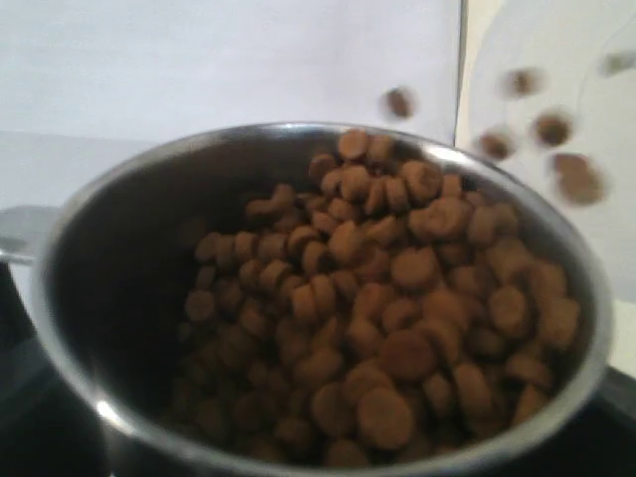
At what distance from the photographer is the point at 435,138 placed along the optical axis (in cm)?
36.9

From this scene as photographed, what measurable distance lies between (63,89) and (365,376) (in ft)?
0.81

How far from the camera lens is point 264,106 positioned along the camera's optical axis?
308 millimetres

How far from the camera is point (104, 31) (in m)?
0.26

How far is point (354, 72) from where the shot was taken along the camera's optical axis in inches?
13.07

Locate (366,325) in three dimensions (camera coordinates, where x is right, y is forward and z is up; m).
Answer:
(0.009, 0.090, -0.020)

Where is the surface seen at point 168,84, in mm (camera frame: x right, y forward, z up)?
(-84, 281, 75)

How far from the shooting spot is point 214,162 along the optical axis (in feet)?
0.38

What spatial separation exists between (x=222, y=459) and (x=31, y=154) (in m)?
0.25

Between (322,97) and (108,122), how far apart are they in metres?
0.13

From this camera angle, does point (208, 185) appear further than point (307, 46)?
No

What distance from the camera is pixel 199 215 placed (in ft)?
0.38

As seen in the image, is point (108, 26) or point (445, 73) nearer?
point (108, 26)

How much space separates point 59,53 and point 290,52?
0.429 ft

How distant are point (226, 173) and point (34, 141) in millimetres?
188

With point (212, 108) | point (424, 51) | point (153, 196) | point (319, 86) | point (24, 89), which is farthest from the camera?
point (424, 51)

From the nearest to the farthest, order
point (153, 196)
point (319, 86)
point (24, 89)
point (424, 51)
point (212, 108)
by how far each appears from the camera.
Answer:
point (153, 196), point (24, 89), point (212, 108), point (319, 86), point (424, 51)

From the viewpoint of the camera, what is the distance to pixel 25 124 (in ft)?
0.83

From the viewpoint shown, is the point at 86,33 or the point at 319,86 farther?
the point at 319,86

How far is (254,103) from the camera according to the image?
1.000 feet

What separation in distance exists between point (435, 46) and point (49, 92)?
25.4cm

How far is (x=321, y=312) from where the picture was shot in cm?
9.4

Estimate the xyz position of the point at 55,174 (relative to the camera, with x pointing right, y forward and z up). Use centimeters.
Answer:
(-13.8, 26.1, 2.2)
